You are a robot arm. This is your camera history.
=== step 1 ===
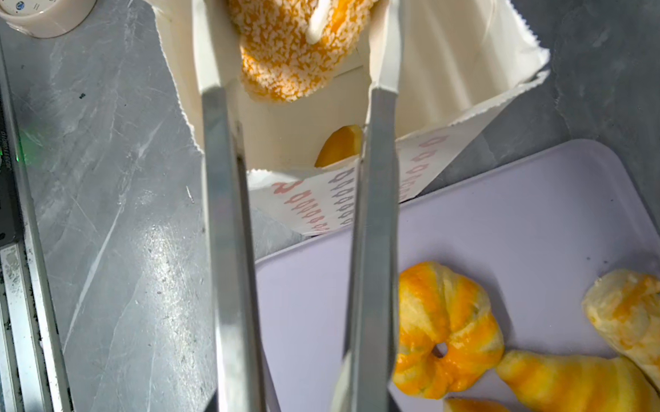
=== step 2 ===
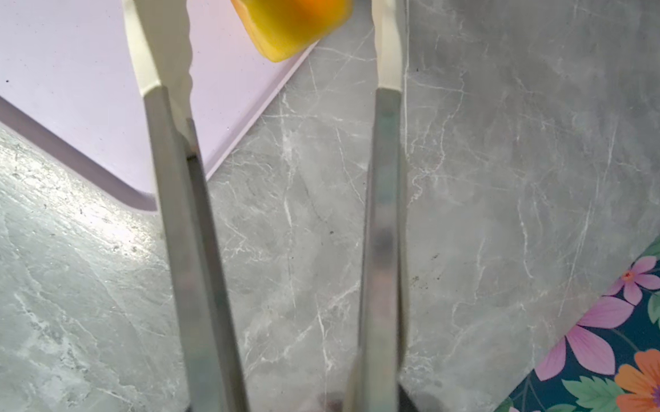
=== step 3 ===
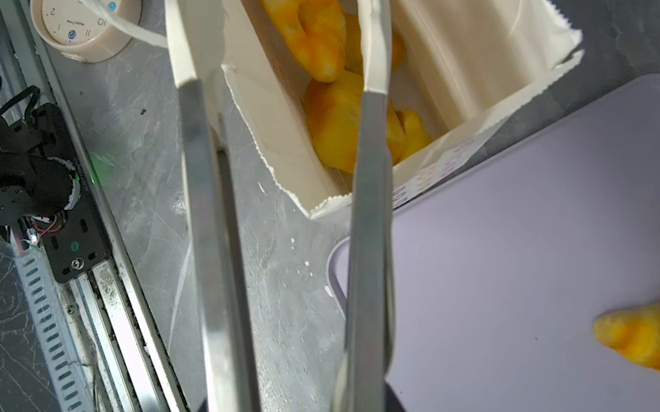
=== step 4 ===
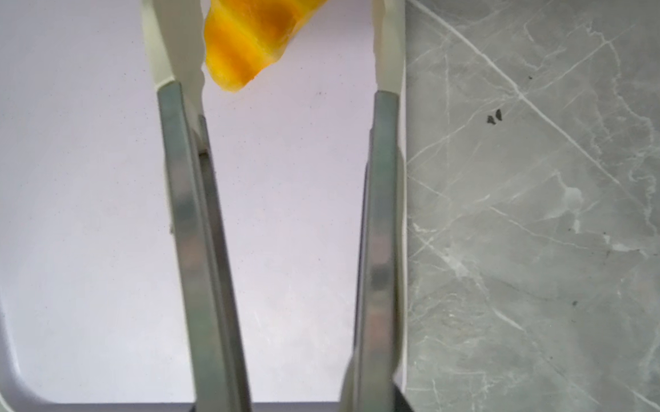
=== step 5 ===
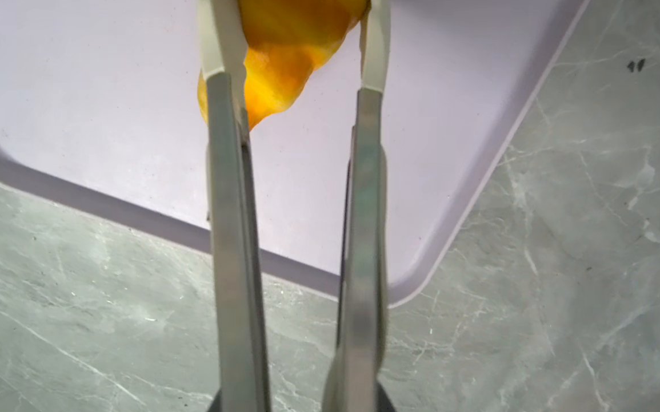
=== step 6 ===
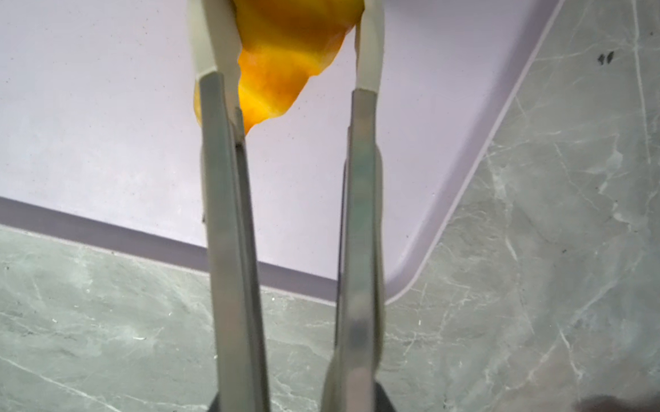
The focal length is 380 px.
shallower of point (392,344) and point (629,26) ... point (629,26)
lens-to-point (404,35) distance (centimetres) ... 19.0
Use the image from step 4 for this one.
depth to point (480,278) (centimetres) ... 24.5
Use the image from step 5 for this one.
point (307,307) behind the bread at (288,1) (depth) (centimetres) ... 13.9
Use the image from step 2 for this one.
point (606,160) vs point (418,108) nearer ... point (418,108)
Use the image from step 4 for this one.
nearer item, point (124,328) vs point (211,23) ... point (211,23)
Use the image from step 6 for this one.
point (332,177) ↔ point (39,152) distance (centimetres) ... 15.0
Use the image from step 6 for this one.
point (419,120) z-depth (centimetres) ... 21.1
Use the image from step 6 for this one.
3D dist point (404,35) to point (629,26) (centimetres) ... 12.6
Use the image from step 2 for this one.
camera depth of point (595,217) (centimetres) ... 38.4
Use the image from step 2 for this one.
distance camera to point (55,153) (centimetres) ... 21.8
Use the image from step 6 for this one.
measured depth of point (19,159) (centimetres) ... 17.6
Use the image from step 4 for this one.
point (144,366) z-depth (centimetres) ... 25.3
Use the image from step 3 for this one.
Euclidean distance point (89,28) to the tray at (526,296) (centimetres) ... 54.8
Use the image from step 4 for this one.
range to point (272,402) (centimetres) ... 26.0
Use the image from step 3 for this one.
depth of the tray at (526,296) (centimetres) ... 39.2
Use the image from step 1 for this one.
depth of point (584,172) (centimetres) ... 39.0
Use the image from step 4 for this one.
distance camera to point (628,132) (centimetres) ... 22.7
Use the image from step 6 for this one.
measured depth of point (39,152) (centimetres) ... 17.7
